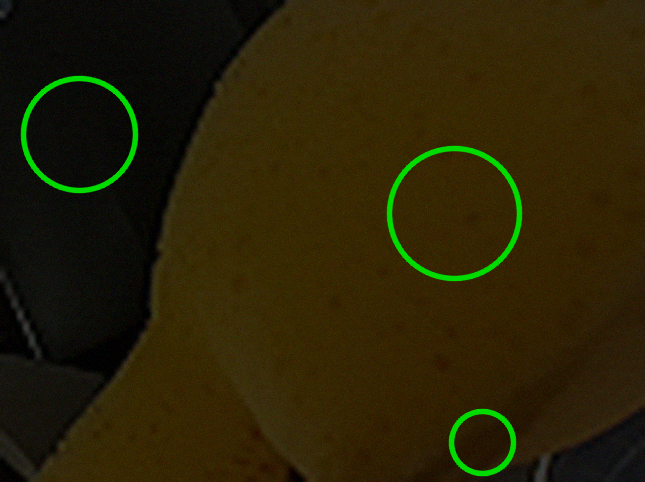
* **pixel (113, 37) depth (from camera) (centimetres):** 25
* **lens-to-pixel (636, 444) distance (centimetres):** 61
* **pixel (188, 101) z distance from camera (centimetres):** 25
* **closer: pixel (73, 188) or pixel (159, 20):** pixel (159, 20)
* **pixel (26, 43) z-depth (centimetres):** 32
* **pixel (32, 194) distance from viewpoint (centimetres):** 35
